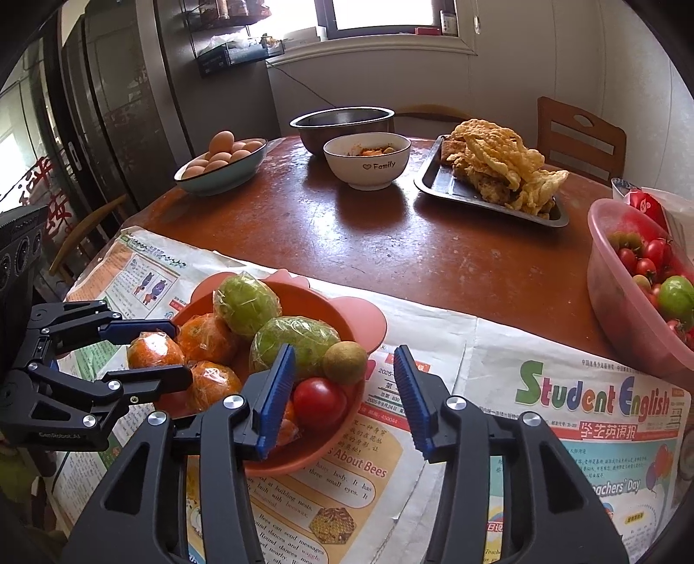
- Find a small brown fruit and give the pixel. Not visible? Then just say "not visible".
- (345, 362)
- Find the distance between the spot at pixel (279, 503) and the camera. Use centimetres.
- Approximately 11.2 cm.
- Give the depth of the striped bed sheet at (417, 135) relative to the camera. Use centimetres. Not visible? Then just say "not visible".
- not visible
